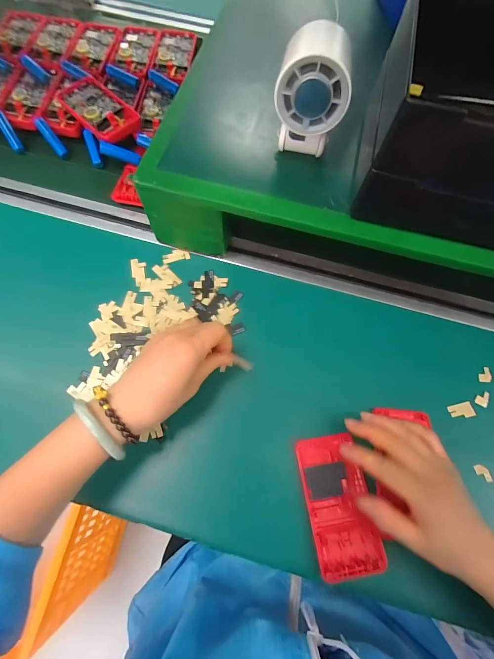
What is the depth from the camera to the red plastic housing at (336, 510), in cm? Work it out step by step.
Edge pixels: (324, 436), (357, 579)
Actual span across the view ≈ 14.5 cm
Span in pixels = √((357 - 324)² + (579 - 436)²) = 147 px
Focal length ≈ 310 px
Depth = focal length × actual span / span in pixels = 310 × 14.5 / 147 = 30.6 cm
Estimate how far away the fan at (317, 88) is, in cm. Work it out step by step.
Edge pixels: (325, 19), (302, 153)
Actual span across the view ≈ 12.4 cm
Span in pixels = √((325 - 302)² + (153 - 19)²) = 136 px
Depth = focal length × actual span / span in pixels = 310 × 12.4 / 136 = 28.3 cm
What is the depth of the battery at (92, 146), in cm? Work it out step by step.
Edge pixels: (87, 129), (100, 168)
Actual span across the view ≈ 5.7 cm
Span in pixels = √((100 - 87)² + (168 - 129)²) = 41 px
Depth = focal length × actual span / span in pixels = 310 × 5.7 / 41 = 43.1 cm
